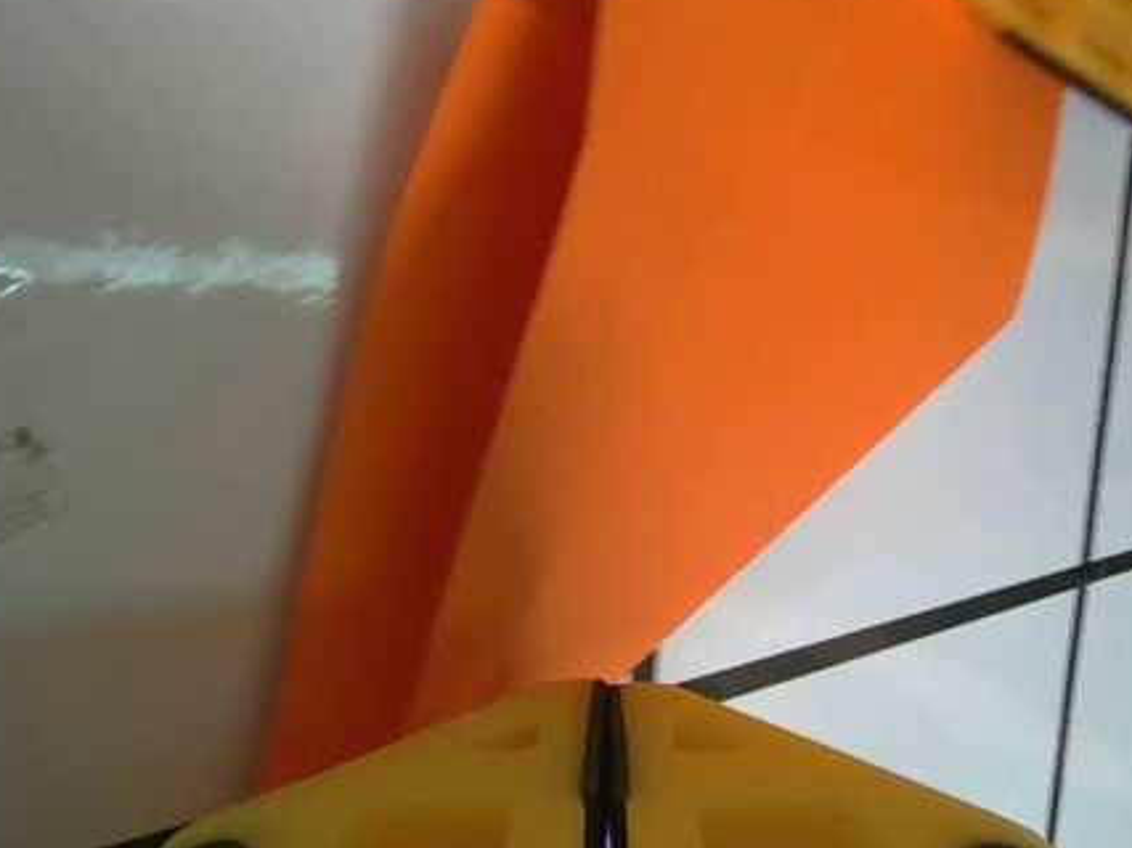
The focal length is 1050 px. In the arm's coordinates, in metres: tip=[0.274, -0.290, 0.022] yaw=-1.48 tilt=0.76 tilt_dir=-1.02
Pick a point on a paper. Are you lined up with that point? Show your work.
Paper: at (733, 239)
Going straight down, the gripper lands at: (521, 678)
Offset right in the image ≈ 0.028 m
Offset up in the image ≈ 0.043 m
Image right, in the arm's axes = (cos(yaw), sin(yaw)) = (cos(-1.48), sin(-1.48)) = (0.091, -0.996)
Image up, in the arm's axes = (-sin(yaw), cos(yaw)) = (0.996, 0.091)
Move = offset right * image right + offset up * image up = 0.028 * (0.091, -0.996) + 0.043 * (0.996, 0.091) = (0.045, -0.024) m
New position = tip + move = (0.274, -0.290) + (0.045, -0.024) = (0.319, -0.314) m
Distance to move = sqrt(0.045^2 + (-0.024)^2) = 0.051 m
Lined up (within 0.02 m)? 0.051 >= 0.02, so no
